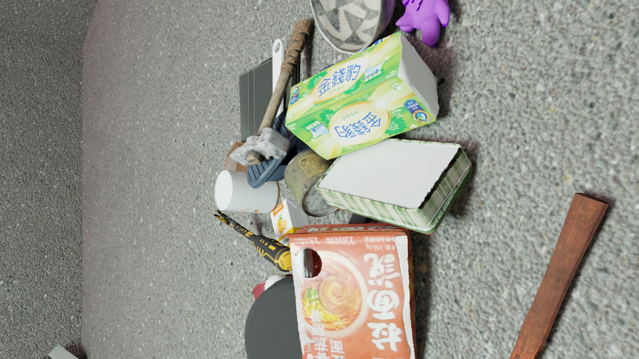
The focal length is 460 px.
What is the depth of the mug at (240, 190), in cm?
92.6
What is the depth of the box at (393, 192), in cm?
62.2
